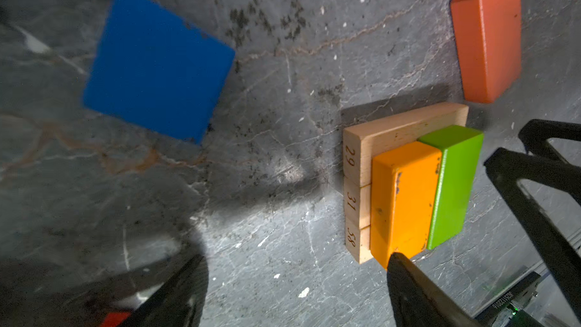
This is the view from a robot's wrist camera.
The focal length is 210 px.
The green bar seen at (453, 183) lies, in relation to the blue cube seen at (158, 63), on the right side of it in the image.
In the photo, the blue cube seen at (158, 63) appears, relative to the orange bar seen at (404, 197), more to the left.
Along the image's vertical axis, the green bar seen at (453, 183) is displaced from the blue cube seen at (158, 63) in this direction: down.
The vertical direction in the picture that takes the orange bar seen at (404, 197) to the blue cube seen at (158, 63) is up.
